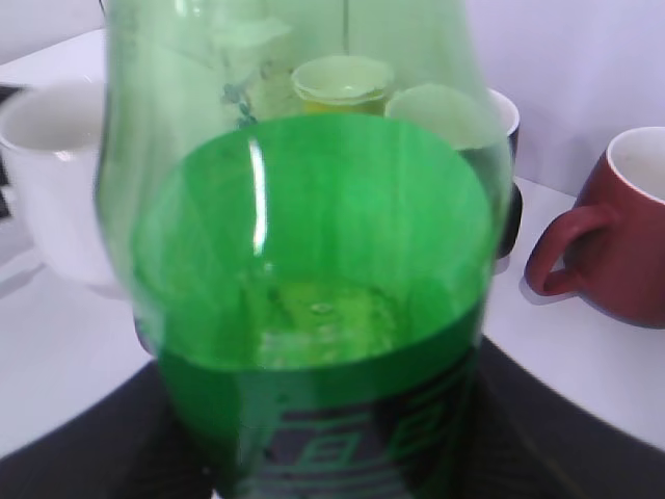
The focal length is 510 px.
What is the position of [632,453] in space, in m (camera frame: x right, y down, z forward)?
(0.036, 0.027, 0.062)

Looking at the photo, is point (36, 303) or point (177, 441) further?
point (36, 303)

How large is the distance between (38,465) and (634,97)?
35.5 centimetres

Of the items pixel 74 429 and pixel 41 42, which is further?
pixel 41 42

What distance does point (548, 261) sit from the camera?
26.5cm

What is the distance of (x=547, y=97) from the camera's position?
1.158 ft

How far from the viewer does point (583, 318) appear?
0.940ft

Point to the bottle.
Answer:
[313,301]

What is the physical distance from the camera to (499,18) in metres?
0.344

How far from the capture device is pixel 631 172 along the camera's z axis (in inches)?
11.55

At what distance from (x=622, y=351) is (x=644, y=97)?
0.156 metres

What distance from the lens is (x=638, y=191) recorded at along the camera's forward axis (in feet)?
0.786

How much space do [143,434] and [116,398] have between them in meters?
0.013

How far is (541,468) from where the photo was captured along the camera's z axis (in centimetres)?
5.9

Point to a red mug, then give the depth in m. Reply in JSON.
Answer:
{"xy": [623, 234], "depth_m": 0.252}

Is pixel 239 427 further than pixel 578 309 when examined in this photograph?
No

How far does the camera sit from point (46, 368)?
26.9cm

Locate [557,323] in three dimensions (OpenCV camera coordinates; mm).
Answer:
(124, 52, 286)

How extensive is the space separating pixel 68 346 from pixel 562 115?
13.37 inches
